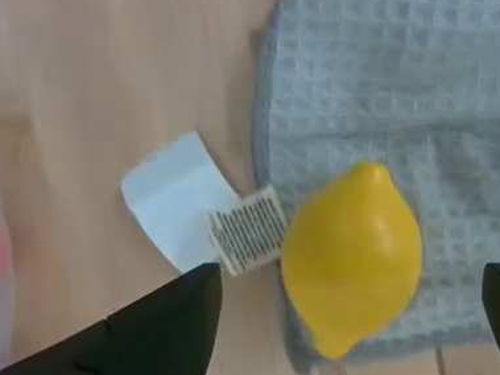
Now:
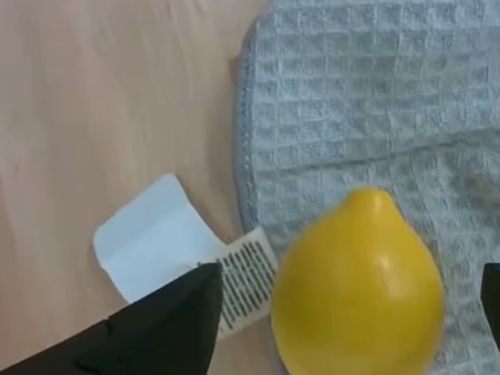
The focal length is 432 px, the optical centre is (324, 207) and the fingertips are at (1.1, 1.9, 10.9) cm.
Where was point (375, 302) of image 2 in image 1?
[368, 260]
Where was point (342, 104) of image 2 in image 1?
[351, 85]
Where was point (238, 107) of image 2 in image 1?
[259, 77]
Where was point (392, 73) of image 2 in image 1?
[397, 62]
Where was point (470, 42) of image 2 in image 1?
[466, 43]
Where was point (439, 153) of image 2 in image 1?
[429, 135]
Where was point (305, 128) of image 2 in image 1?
[317, 103]
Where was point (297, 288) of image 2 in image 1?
[303, 244]
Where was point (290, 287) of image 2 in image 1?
[298, 242]
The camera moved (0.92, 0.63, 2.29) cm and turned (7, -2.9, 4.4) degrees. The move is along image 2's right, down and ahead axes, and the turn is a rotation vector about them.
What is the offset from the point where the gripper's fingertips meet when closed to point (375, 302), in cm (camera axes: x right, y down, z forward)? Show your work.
Match in image 1: (368, 260)
Lens distortion: small
Without the rotation = (368, 260) rotated by (-7, 2.9, -4.4) degrees = (398, 311)
Parallax in x = 398 − 375 = 23 px
Pixels from centre = 398 − 324 = 74 px
Depth = (focal length × move right − pixels from centre × move ahead) / parallax = (432 × 0.92 − 74 × 2.29) / 23 = (397.44 − 169.46) / 23 = 227.98 / 23 = 9.9 cm
Right of the camera = (x − centre x) × depth / focal length = (375 − 324) × 9.9 / 432 = 1.2 cm
Down from the camera = (y − centre y) × depth / focal length = (302 − 207) × 9.9 / 432 = 2.2 cm
From the fingertips = (right, down, depth) − fingertips = (1.2, 2.2, 9.9) − (1.1, 1.9, 10.9) = (0.1, 0.3, -1.0) cm
If I closed now, would that point be between the fingertips? yes
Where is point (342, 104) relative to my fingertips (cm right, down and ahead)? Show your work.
Match in image 1: (351, 85)
Lens distortion: small
Without the rotation = (351, 85) rotated by (-7, 2.9, -4.4) degrees = (365, 137)
Parallax in y = 137 − 104 = 33 px
Pixels from centre = 137 − 207 = -70 px
Depth = (focal length × move down − pixels from centre × move ahead) / parallax = (432 × 0.63 − (-70) × 2.29) / 33 = (272.16 − (-160.3)) / 33 = 432.46 / 33 = 13.1 cm
Right of the camera = (x − centre x) × depth / focal length = (342 − 324) × 13.1 / 432 = 0.5 cm
Down from the camera = (y − centre y) × depth / focal length = (104 − 207) × 13.1 / 432 = -3.1 cm
From the fingertips = (right, down, depth) − fingertips = (0.5, -3.1, 13.1) − (1.1, 1.9, 10.9) = (-0.6, -5.0, 2.2) cm
If I closed now, would that point be between the fingertips? no
